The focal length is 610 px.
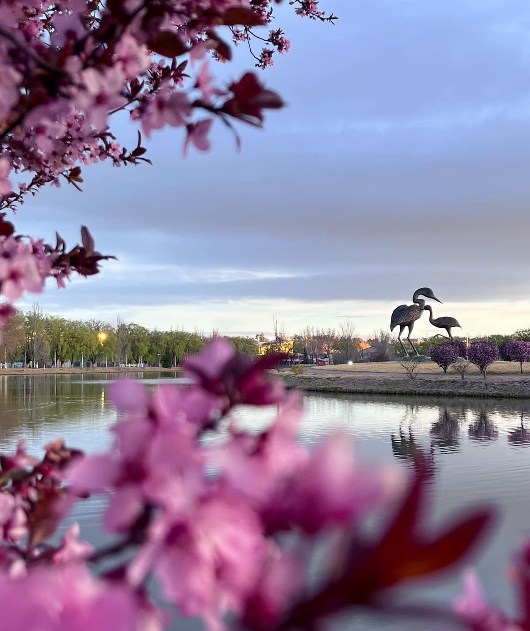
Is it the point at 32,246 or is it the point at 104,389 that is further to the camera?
the point at 104,389

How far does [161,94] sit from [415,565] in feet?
4.79

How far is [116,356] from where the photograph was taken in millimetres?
64486

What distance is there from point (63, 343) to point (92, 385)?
3165 cm

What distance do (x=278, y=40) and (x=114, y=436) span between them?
410cm

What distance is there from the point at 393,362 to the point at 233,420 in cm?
3257

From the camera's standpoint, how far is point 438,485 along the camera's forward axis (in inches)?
287

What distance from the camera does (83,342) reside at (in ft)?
202

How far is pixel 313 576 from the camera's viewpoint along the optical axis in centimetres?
390

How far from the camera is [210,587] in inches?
22.9

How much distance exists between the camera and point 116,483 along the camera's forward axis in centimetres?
61

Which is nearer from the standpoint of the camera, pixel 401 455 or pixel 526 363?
pixel 401 455

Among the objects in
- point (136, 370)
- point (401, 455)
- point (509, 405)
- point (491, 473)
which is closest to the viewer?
point (491, 473)

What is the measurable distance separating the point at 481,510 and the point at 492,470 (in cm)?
852

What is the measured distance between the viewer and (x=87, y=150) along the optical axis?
2387mm

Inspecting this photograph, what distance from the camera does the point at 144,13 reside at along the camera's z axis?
1.16m

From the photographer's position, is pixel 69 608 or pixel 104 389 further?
pixel 104 389

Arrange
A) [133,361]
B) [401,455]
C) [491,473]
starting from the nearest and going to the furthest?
[491,473], [401,455], [133,361]

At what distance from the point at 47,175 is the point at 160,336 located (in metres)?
69.4

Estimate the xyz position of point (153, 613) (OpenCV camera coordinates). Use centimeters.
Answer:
(-11, 29, 63)

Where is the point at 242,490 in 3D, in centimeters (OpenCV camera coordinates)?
(-2, 15, 52)

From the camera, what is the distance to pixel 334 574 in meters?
0.43

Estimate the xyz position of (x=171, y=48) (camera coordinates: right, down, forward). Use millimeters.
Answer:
(-188, -535, 1200)
